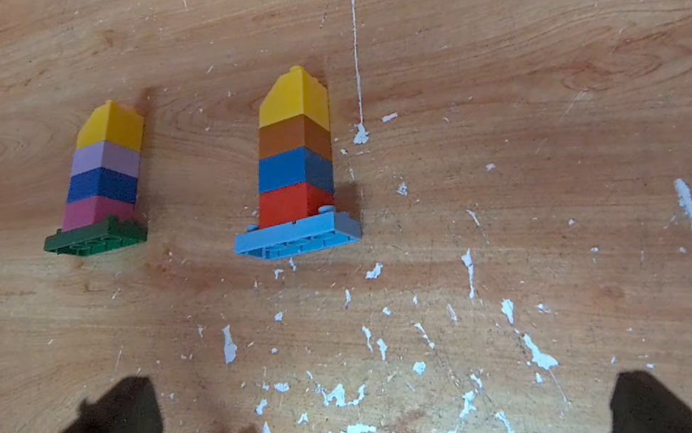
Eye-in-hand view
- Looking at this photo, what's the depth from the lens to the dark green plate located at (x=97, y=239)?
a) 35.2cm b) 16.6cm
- a) 35.2cm
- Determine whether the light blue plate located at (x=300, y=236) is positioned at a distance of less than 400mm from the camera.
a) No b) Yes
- b) Yes
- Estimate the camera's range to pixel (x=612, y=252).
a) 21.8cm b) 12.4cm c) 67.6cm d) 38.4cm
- a) 21.8cm
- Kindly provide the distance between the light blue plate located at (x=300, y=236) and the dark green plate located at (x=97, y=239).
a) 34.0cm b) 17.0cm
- b) 17.0cm
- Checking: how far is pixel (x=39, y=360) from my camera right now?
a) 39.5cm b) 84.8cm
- a) 39.5cm
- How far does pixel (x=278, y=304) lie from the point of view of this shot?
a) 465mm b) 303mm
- b) 303mm
